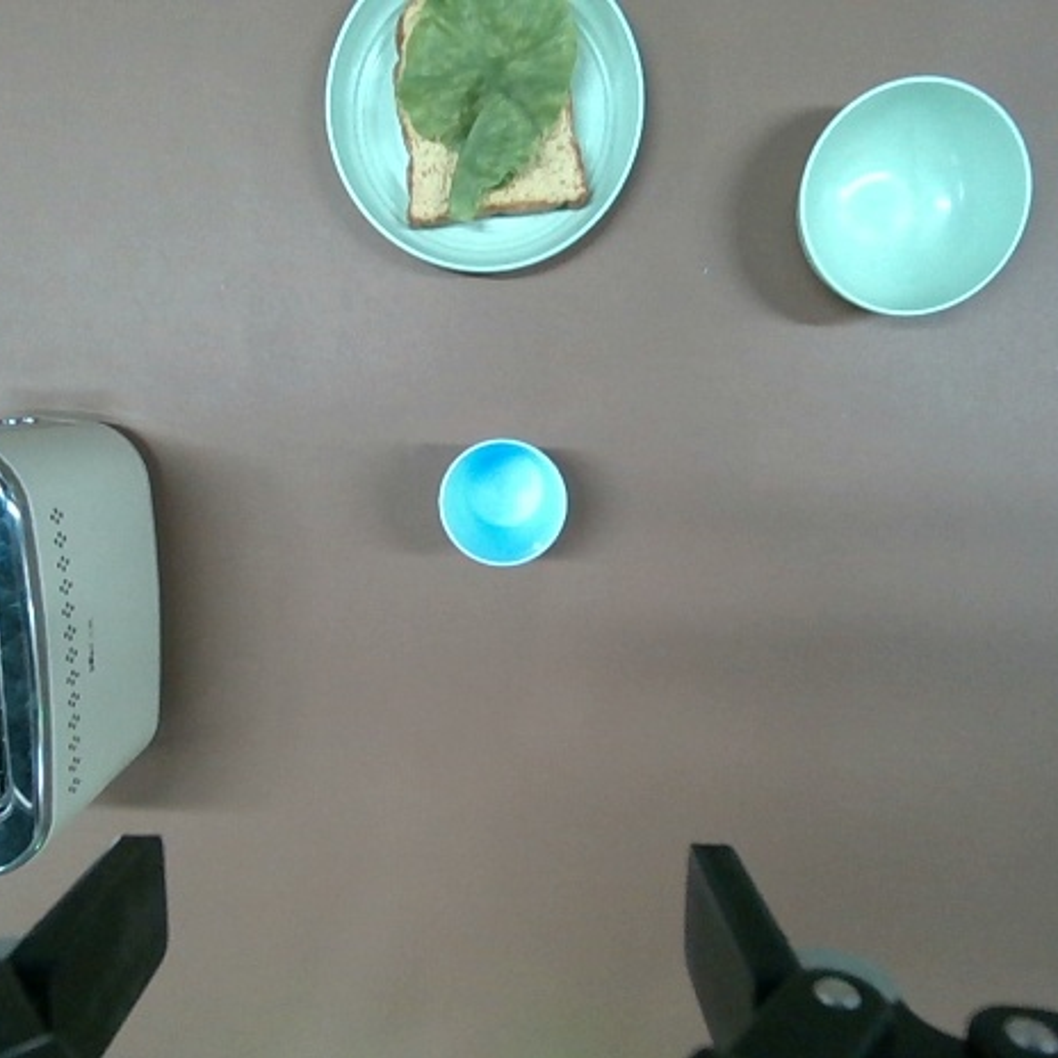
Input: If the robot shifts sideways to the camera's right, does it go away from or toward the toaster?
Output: away from
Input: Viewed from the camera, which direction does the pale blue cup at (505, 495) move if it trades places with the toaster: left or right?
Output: left
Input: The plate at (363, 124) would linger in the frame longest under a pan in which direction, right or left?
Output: left
